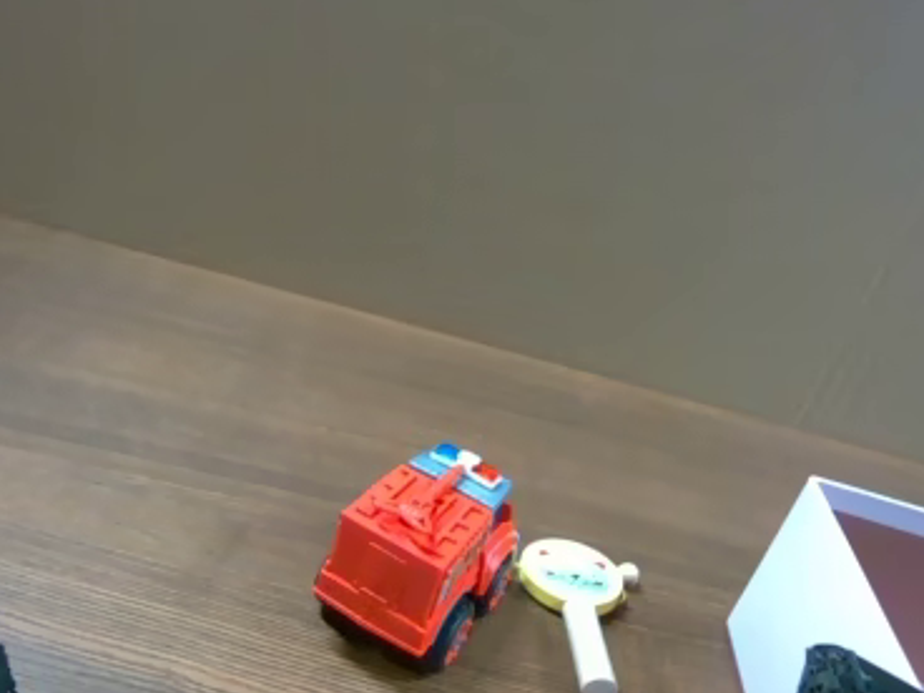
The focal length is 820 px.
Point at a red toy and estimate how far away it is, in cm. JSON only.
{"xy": [415, 571], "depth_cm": 29.8}
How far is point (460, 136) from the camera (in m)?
0.560
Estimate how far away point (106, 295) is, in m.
0.554
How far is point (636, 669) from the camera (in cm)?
36.0
